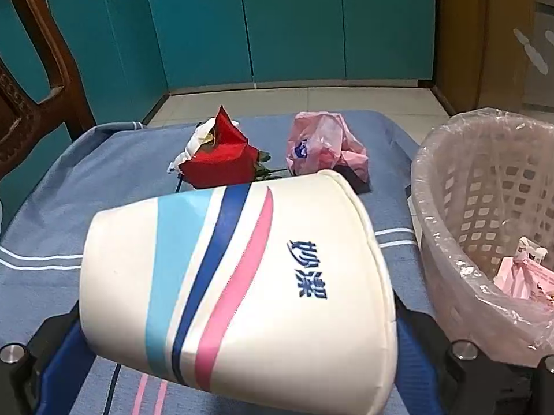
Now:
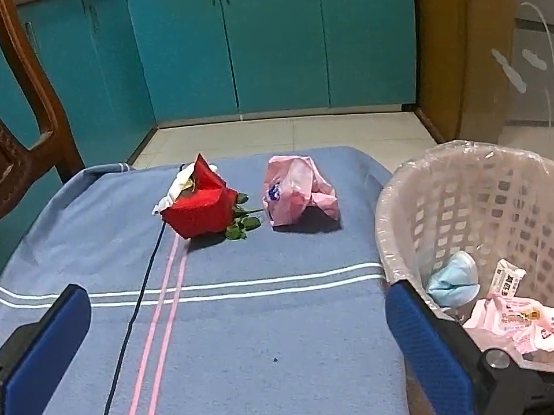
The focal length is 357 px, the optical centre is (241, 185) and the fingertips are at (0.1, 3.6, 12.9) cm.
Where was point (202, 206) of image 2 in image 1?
[223, 161]
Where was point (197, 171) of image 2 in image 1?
[219, 124]
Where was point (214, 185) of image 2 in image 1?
[236, 140]
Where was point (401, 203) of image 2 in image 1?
[436, 166]
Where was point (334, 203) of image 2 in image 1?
[364, 163]
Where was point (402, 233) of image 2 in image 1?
[438, 197]
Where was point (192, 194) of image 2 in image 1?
[212, 148]
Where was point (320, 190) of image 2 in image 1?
[351, 149]
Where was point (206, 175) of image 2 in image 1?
[228, 129]
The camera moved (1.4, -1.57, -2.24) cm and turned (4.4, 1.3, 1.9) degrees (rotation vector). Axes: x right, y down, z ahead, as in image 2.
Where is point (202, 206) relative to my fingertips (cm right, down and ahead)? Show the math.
In image 1: (223, 161)
Lens distortion: small
With the camera's turn undone = (223, 161) rotated by (-4.4, -1.3, -1.9) degrees = (215, 189)
Disparity in y = 189 - 206 = -17 px
Pixels from centre = 189 - 185 = 4 px
Depth = (focal length * move down - pixels from centre * move ahead) / disparity = (357 * (-1.57) - 4 * (-2.24)) / (-17) = (-560.49 - (-8.96)) / (-17) = -551.53 / (-17) = 32.4 cm
Right of the camera = (x - centre x) * depth / focal length = (202 - 241) * 32.4 / 357 = -3.5 cm
Down from the camera = (y - centre y) * depth / focal length = (206 - 185) * 32.4 / 357 = 1.9 cm
From the fingertips = (right, down, depth) - fingertips = (-3.5, 1.9, 32.4) - (0.1, 3.6, 12.9) = (-3.6, -1.7, 19.5) cm
Between the fingers? no
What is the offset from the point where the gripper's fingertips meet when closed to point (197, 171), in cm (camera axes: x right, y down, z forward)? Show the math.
In image 1: (219, 124)
Lens distortion: small
With the camera's turn undone = (219, 124) rotated by (-4.4, -1.3, -1.9) degrees = (210, 153)
Disparity in y = 153 - 171 = -18 px
Pixels from centre = 153 - 185 = -32 px
Depth = (focal length * move down - pixels from centre * move ahead) / disparity = (357 * (-1.57) - (-32) * (-2.24)) / (-18) = (-560.49 - 71.68) / (-18) = -632.17 / (-18) = 35.1 cm
Right of the camera = (x - centre x) * depth / focal length = (197 - 241) * 35.1 / 357 = -4.3 cm
Down from the camera = (y - centre y) * depth / focal length = (171 - 185) * 35.1 / 357 = -1.4 cm
From the fingertips = (right, down, depth) - fingertips = (-4.3, -1.4, 35.1) - (0.1, 3.6, 12.9) = (-4.4, -5.0, 22.2) cm
Between the fingers? no
